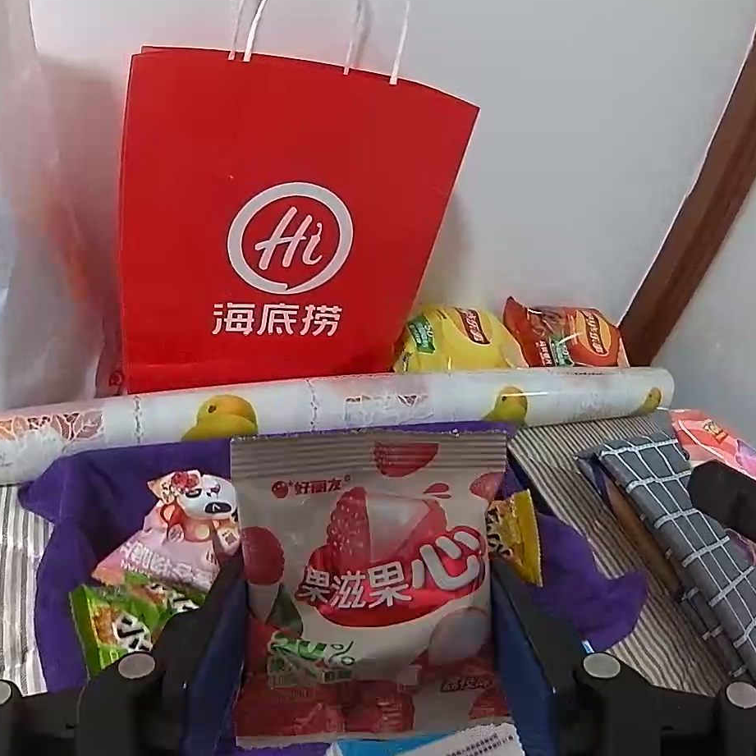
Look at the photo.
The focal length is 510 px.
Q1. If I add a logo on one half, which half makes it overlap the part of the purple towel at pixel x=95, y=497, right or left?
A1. left

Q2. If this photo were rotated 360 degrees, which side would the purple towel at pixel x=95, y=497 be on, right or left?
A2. left

